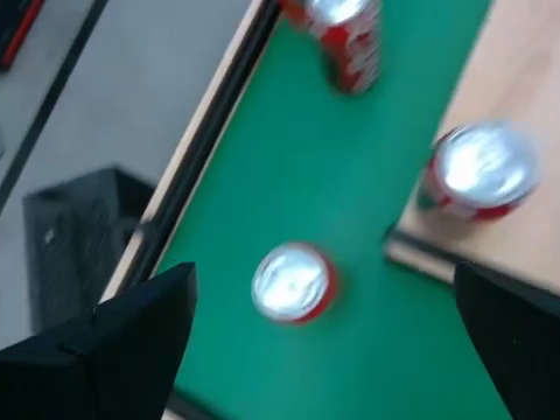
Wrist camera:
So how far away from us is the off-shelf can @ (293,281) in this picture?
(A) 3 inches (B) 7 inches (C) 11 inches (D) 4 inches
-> (C)
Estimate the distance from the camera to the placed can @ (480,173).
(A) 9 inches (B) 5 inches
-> (A)
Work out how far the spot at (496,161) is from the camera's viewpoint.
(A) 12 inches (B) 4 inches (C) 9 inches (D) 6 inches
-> (C)
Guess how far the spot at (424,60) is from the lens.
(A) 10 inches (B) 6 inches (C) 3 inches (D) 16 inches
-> (D)
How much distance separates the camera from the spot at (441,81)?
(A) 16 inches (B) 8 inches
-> (A)
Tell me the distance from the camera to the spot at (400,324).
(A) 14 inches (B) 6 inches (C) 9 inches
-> (A)
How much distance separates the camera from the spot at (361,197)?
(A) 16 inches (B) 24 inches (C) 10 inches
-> (A)
